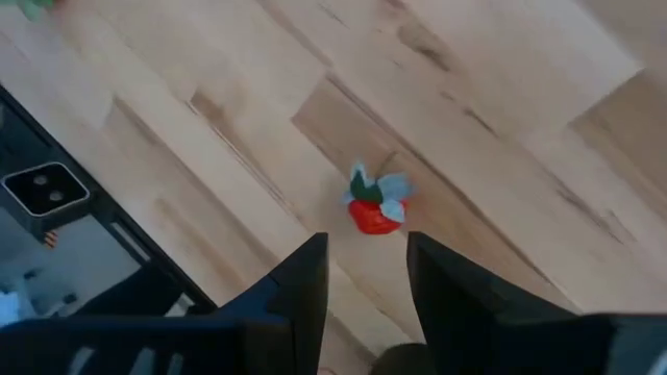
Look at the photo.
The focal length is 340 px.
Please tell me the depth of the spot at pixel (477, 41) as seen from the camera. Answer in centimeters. It's roughly 15.3 centimeters from the lens.
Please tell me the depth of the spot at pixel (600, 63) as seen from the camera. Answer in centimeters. It's roughly 13.9 centimeters from the lens.
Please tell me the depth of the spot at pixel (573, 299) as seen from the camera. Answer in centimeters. It's roughly 17.7 centimeters from the lens.
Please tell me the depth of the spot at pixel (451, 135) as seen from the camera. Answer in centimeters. It's roughly 17.2 centimeters from the lens.
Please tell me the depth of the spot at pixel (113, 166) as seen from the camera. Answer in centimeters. It's roughly 27.8 centimeters from the lens.
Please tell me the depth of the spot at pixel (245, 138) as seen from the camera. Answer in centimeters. It's roughly 21.9 centimeters from the lens.
